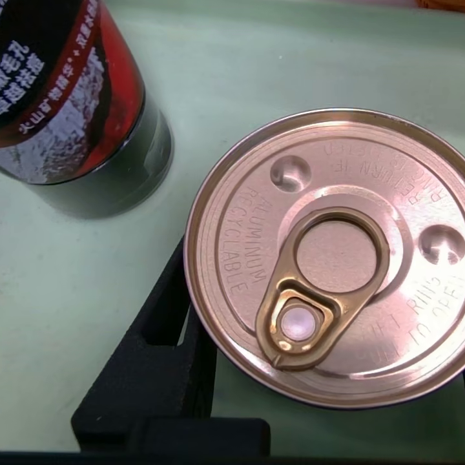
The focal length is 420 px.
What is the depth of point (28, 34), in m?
0.080
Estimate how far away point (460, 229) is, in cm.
8.7
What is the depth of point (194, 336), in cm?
8.4
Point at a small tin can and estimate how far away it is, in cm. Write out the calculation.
Position in the image: (350, 263)
Edges: (333, 109), (361, 407)
Span in the image = √((361 − 333)² + (407 − 109)²) = 299 px
True span ≈ 6.4 cm
Distance = focal length × true span / span in the image = 420 × 6.4 / 299 = 9.0 cm
